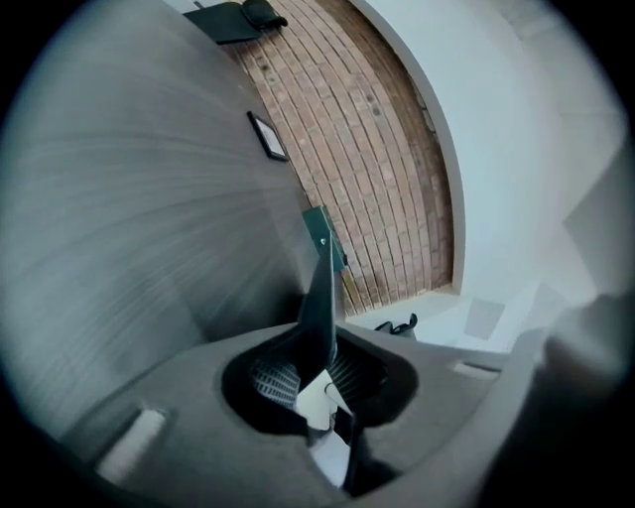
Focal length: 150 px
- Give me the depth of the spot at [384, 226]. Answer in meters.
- Approx. 0.714 m
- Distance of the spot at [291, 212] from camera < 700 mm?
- Yes
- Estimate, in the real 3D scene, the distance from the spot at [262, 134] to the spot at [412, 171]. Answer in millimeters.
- Approx. 648 mm
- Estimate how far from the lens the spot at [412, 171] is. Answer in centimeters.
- Approx. 58.8 cm
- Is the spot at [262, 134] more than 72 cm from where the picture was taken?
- No
